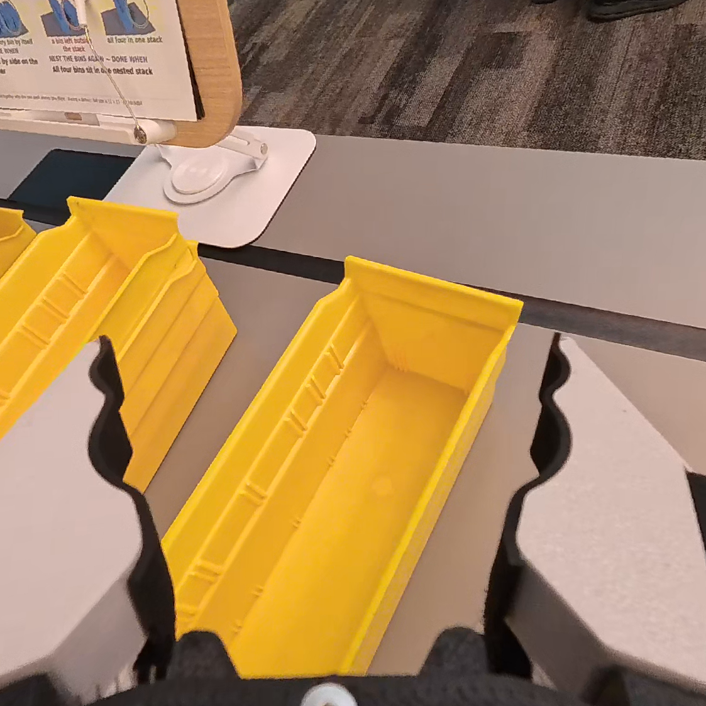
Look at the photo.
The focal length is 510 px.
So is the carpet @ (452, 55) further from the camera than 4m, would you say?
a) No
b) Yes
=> a)
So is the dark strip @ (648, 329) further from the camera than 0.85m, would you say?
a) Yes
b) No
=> b)
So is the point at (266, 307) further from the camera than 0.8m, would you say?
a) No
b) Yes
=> a)
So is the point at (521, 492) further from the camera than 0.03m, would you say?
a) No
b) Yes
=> b)
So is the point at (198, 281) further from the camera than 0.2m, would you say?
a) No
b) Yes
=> b)
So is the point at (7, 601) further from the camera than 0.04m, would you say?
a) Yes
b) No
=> a)
